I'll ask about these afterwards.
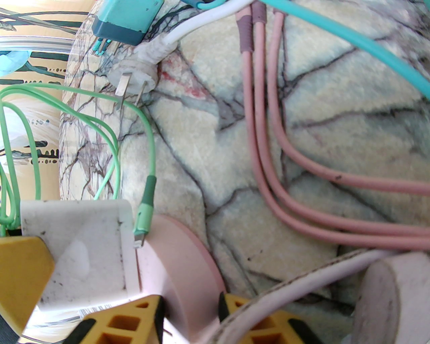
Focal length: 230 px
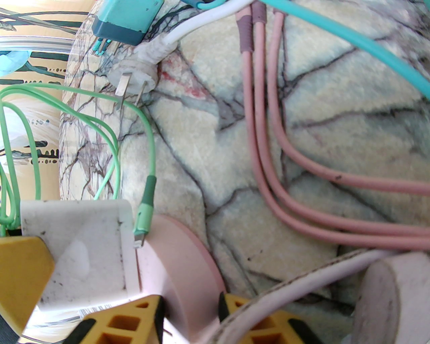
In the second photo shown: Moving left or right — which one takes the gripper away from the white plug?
right
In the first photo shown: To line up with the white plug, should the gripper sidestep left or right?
left
